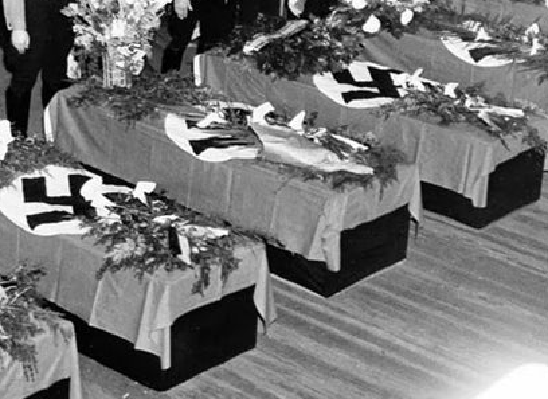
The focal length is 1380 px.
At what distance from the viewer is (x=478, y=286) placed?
28.0 ft

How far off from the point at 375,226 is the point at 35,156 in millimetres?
2076

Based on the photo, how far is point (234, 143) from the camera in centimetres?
849

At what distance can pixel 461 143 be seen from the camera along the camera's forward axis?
9123mm

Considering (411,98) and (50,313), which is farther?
(411,98)

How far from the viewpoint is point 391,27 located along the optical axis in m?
10.9

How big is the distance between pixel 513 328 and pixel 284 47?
2920 millimetres

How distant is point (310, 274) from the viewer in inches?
323

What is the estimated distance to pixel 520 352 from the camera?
787 cm

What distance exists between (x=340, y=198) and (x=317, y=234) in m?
0.25

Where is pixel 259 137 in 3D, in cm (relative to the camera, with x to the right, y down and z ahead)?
(-9, -39, 862)

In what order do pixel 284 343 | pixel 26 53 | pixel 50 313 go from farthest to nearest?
pixel 26 53 → pixel 284 343 → pixel 50 313

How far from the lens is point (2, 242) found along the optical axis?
7543 mm

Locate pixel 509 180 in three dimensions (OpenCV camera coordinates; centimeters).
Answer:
(159, -13, 939)

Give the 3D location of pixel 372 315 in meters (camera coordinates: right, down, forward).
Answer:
(0.57, 0.67, 8.09)

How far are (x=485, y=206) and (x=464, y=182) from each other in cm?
23

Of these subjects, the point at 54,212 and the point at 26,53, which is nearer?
the point at 54,212

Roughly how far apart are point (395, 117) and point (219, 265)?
103 inches

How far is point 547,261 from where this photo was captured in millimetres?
8964

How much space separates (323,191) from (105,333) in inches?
63.7

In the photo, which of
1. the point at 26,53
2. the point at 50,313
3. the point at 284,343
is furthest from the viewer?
the point at 26,53

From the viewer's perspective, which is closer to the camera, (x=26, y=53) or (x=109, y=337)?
(x=109, y=337)

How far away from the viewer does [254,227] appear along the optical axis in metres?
8.35
